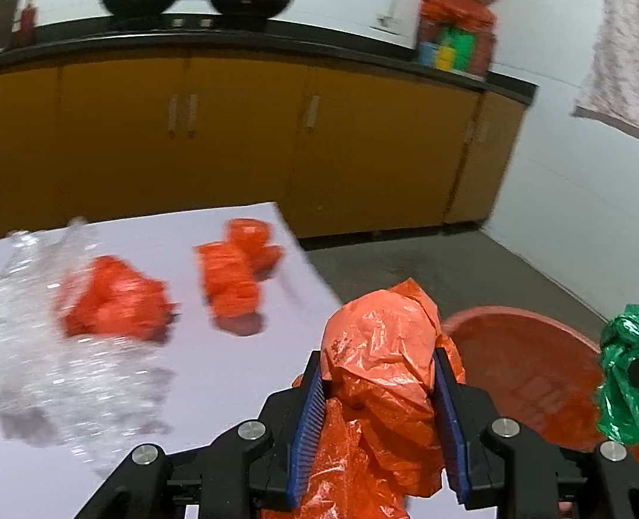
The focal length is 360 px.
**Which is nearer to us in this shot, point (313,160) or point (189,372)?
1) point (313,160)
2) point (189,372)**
2

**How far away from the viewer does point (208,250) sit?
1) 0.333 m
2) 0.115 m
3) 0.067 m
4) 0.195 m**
1

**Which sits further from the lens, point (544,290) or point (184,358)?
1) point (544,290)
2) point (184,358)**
1

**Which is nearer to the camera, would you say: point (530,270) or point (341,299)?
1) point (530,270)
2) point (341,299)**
2

